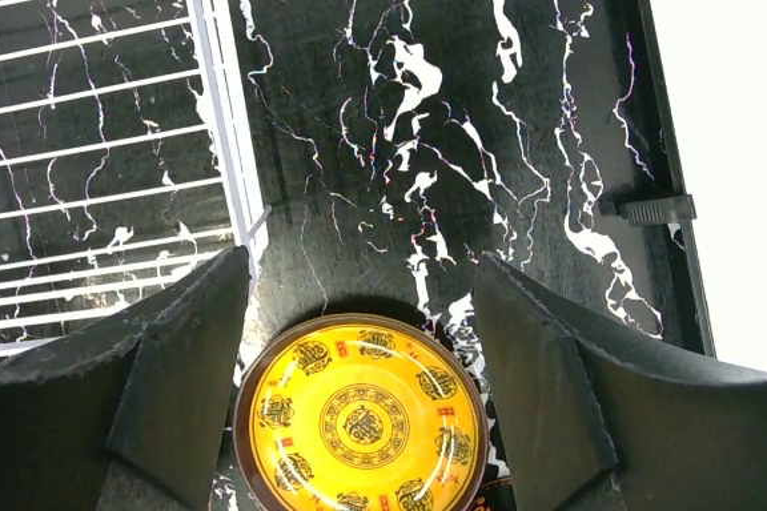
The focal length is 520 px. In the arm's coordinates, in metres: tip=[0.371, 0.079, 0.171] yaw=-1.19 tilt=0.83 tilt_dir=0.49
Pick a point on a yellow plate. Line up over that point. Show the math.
Yellow plate: at (361, 417)
Spot straight below the gripper: (391, 217)
Gap right in the image: about -0.019 m
Gap up in the image: about -0.123 m
Image right, in the arm's axes = (cos(yaw), sin(yaw)) = (cos(-1.19), sin(-1.19)) = (0.372, -0.928)
Image up, in the arm's axes = (-sin(yaw), cos(yaw)) = (0.928, 0.372)
Move = gap right * image right + gap up * image up = -0.019 * (0.372, -0.928) + (-0.123) * (0.928, 0.372) = (-0.121, -0.028) m
Goal = tip + move = (0.371, 0.079) + (-0.121, -0.028) = (0.250, 0.051) m
Length of the move = sqrt((-0.121)^2 + (-0.028)^2) = 0.124 m
Lined up before moving (within 0.02 m)? 0.124 >= 0.02, so no
